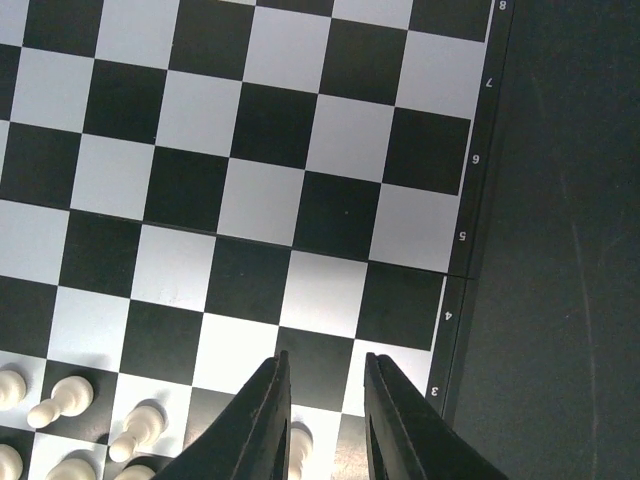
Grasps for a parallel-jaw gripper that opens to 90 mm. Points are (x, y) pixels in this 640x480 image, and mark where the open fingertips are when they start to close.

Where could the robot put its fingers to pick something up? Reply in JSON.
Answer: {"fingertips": [[30, 429], [110, 367]]}

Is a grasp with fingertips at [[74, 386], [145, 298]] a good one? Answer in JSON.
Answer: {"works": false, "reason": "misses"}

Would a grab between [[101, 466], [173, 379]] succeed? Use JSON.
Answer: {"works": true}

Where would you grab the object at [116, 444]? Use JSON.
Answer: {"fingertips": [[108, 393], [178, 459]]}

